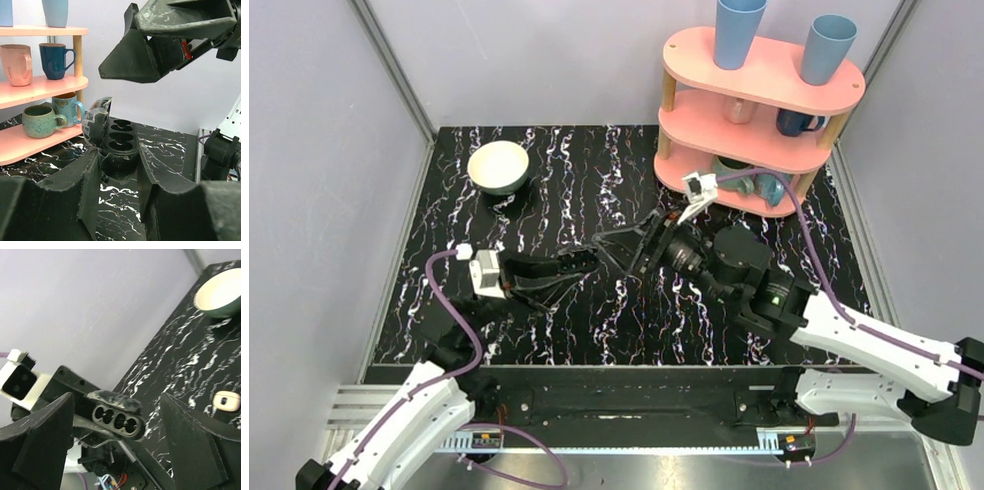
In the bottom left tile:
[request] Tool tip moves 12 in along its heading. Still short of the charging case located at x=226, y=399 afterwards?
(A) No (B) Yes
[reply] (A) No
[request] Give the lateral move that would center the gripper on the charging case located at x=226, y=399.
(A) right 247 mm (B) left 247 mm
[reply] (A) right 247 mm
